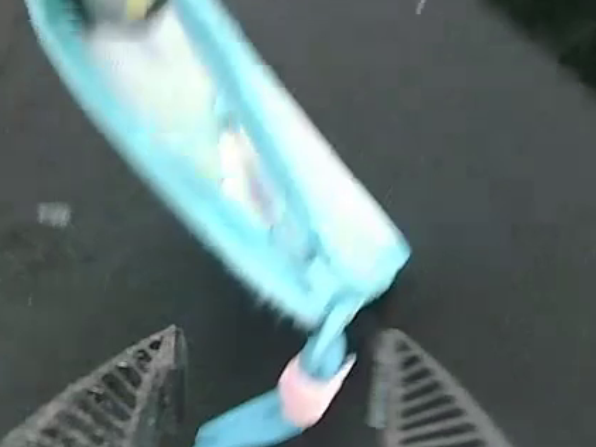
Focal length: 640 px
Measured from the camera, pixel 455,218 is 0.372 m away.
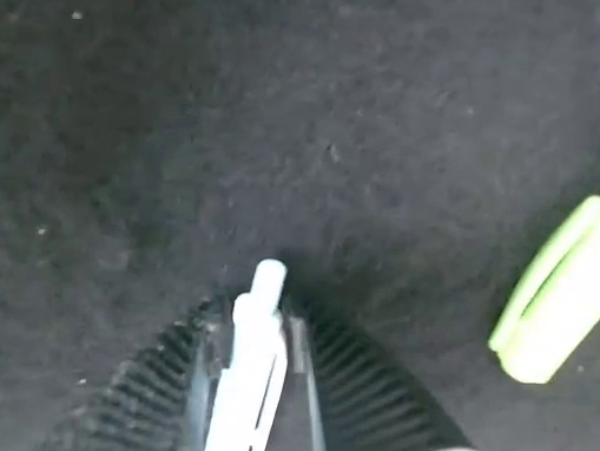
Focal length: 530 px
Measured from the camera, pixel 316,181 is 0.106 m away.
